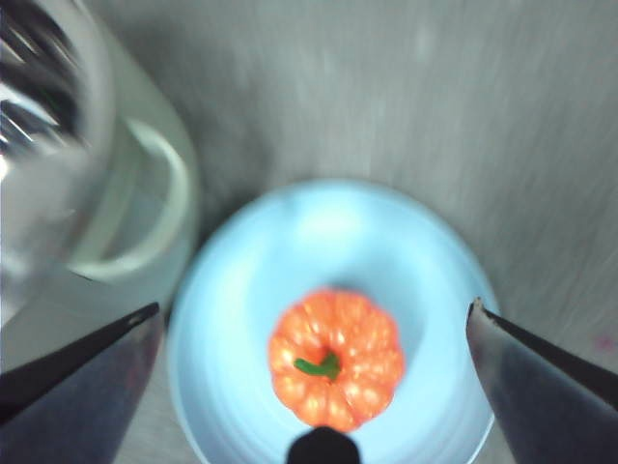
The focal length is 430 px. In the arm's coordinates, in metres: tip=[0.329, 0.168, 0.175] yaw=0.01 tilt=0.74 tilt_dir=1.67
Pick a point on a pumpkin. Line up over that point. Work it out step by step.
Pumpkin: at (335, 359)
Going straight down, the gripper lands at: (330, 350)
Gap right in the picture ~ 0.003 m
Gap up in the picture ~ -0.004 m
Picture right, in the arm's axes = (cos(yaw), sin(yaw)) = (cos(0.01), sin(0.01)) = (1.000, 0.010)
Picture up, in the arm's axes = (-sin(yaw), cos(yaw)) = (-0.010, 1.000)
Move = gap right * picture right + gap up * picture up = 0.003 * (1.000, 0.010) + (-0.004) * (-0.010, 1.000) = (0.003, -0.004) m
Goal = tip + move = (0.329, 0.168) + (0.003, -0.004) = (0.332, 0.164) m
Length of the move = sqrt(0.003**2 + (-0.004)**2) = 0.005 m
Already lined up (within 0.02 m)? 0.005 < 0.02, so yes
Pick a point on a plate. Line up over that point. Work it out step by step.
Plate: at (309, 233)
Going straight down, the gripper lands at: (330, 350)
Gap right in the picture ~ -0.016 m
Gap up in the picture ~ 0.085 m
Picture right, in the arm's axes = (cos(yaw), sin(yaw)) = (cos(0.01), sin(0.01)) = (1.000, 0.010)
Picture up, in the arm's axes = (-sin(yaw), cos(yaw)) = (-0.010, 1.000)
Move = gap right * picture right + gap up * picture up = -0.016 * (1.000, 0.010) + 0.085 * (-0.010, 1.000) = (-0.017, 0.085) m
Goal = tip + move = (0.329, 0.168) + (-0.017, 0.085) = (0.312, 0.253) m
Length of the move = sqrt((-0.017)**2 + 0.085**2) = 0.087 m
Already lined up (within 0.02 m)? 0.087 >= 0.02, so no
